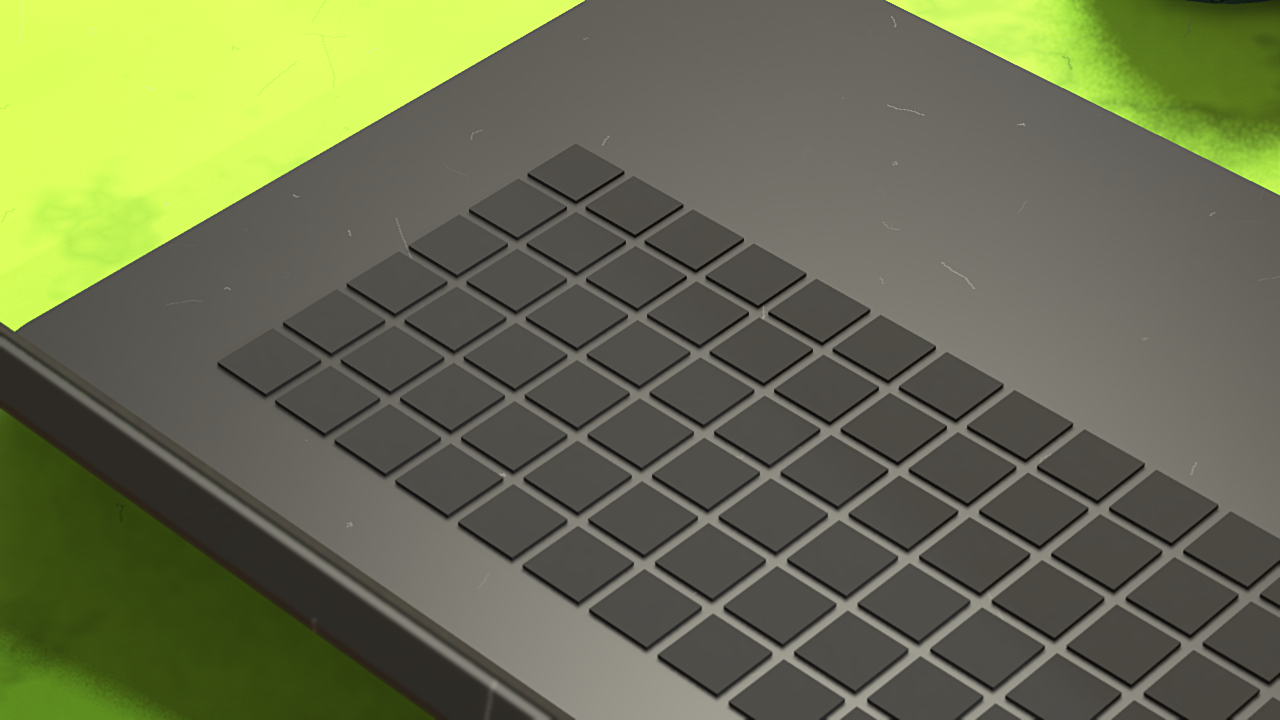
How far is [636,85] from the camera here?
0.821 m

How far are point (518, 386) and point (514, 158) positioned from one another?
85 millimetres

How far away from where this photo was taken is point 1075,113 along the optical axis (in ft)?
2.657

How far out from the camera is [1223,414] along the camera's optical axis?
28.49 inches

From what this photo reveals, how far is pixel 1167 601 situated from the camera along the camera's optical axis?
0.678 metres

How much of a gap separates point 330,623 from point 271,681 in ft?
0.855

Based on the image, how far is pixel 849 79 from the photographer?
2.697 feet

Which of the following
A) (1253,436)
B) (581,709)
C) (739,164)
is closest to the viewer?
(581,709)

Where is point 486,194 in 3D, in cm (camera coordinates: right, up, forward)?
(-3.6, 3.8, 78.8)

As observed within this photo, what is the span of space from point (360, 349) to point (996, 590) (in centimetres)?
15.4

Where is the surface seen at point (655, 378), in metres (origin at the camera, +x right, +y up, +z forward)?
(0.003, -0.004, 0.736)

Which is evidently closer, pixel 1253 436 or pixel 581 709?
pixel 581 709

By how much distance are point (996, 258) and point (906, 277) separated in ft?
0.071

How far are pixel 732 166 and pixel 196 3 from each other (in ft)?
0.537

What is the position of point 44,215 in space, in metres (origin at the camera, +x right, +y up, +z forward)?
(-0.141, 0.034, 0.804)

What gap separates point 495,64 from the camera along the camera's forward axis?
829 mm

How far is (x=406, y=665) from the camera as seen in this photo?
0.419m

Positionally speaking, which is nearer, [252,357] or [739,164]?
[252,357]

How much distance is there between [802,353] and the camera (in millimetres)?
740

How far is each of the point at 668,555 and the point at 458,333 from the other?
0.282ft

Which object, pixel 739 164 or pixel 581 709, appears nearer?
pixel 581 709

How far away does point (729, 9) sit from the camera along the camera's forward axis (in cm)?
84.6

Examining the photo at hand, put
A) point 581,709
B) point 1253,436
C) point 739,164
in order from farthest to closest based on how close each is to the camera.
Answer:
1. point 739,164
2. point 1253,436
3. point 581,709
